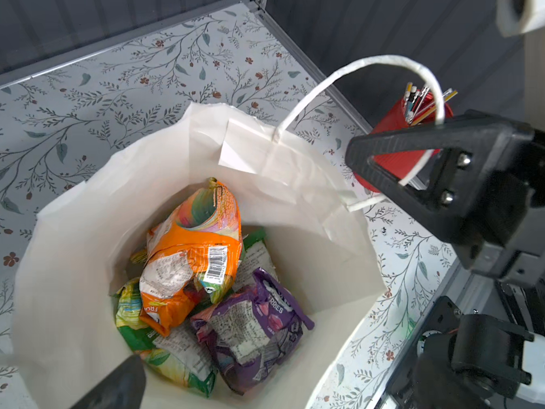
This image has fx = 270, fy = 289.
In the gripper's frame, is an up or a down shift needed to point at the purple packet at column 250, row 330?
Down
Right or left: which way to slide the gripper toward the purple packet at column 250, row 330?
Left
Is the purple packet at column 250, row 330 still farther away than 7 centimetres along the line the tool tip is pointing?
Yes
